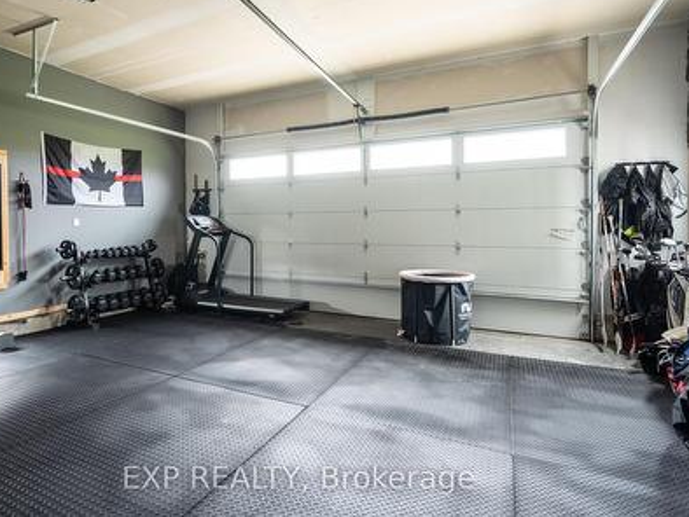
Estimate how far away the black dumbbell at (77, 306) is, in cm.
540.2
